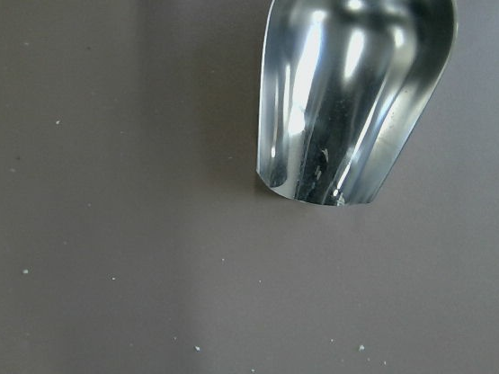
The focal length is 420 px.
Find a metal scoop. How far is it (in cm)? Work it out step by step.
Pixel: (356, 77)
Endpoints: (260, 60), (437, 82)
Span in pixels = sqrt((437 - 260)**2 + (82 - 60)**2) = 178 px
Physical span ~ 9.7 cm
Distance = focal length * physical span / span in pixels = 420 * 9.7 / 178 = 22.9 cm
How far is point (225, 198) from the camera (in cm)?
26.1
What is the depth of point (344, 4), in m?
0.234
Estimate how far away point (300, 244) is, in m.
0.262
